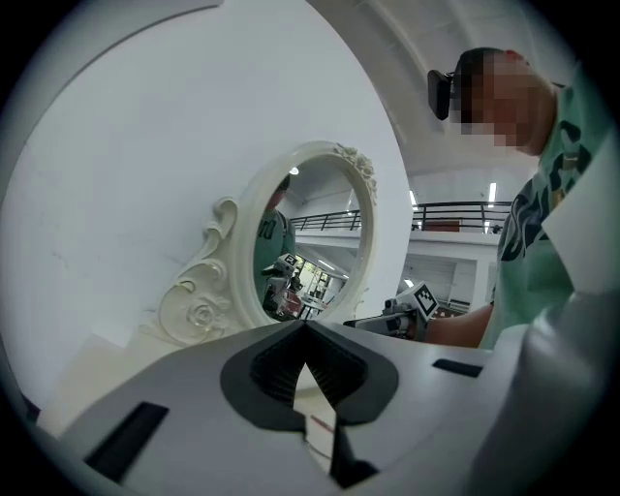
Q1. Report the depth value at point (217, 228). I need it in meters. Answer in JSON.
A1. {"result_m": 0.249}

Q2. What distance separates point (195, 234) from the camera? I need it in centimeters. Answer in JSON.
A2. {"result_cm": 25.3}

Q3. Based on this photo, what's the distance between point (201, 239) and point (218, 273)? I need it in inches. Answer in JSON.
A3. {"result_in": 3.1}

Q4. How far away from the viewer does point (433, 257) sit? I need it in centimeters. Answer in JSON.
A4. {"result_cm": 245.5}

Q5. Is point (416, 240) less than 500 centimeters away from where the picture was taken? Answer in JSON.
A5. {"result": true}

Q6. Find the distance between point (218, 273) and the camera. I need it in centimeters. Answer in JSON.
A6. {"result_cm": 25.8}

